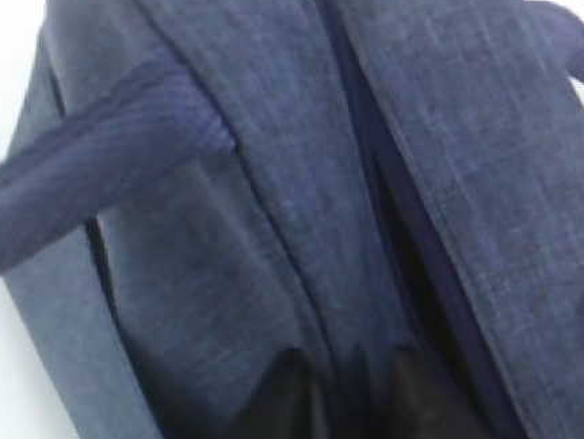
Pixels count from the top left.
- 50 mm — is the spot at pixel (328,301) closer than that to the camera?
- no
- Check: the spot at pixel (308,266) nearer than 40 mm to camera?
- no
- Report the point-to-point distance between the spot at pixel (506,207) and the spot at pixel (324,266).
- 33 mm
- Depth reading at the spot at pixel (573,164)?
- 114 mm
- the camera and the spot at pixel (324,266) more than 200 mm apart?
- no
